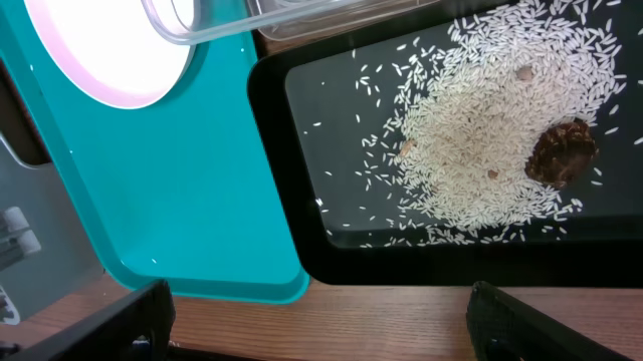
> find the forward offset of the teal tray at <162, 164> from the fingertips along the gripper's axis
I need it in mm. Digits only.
246
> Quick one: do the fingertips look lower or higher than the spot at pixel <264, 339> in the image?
Higher.
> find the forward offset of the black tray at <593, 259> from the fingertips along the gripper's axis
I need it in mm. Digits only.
109
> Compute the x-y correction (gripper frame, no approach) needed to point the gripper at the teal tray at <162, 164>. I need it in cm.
16.8 left, 5.8 down
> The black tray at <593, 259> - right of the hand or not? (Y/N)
Y.
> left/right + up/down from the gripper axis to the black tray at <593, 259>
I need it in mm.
189 right, 72 down
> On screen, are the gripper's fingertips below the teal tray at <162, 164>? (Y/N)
Y.
